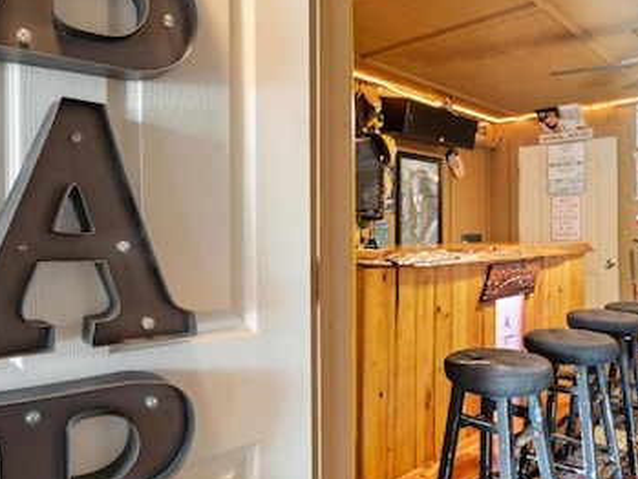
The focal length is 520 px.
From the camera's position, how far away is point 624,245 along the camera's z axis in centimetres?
491

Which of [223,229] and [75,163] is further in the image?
[223,229]

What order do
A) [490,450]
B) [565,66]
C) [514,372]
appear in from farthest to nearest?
[565,66], [490,450], [514,372]

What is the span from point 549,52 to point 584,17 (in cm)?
61

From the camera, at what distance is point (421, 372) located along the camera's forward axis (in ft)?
7.88

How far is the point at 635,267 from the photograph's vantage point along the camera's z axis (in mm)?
4835

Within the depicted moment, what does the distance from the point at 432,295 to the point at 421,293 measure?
88mm

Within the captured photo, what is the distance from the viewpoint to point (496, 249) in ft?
9.96

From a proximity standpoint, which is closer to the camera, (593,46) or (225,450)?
(225,450)

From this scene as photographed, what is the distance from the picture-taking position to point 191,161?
2.59 ft

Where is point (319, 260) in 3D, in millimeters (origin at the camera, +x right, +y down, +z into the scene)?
(4, 41, 1036)

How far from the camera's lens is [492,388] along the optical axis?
5.92 ft

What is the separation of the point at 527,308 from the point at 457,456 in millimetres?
1067

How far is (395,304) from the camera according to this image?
7.38 ft

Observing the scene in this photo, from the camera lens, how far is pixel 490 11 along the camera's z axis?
9.56ft

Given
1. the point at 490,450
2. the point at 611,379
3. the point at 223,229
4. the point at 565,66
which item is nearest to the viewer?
the point at 223,229

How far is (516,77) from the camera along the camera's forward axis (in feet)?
13.8

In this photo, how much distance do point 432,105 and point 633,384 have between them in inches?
117

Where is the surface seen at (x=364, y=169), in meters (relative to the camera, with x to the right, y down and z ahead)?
(0.32, -0.47, 3.43)

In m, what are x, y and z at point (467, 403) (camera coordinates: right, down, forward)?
(0.79, 0.86, 2.69)

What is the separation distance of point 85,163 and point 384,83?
4226 millimetres

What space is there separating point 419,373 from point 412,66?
2.63 m
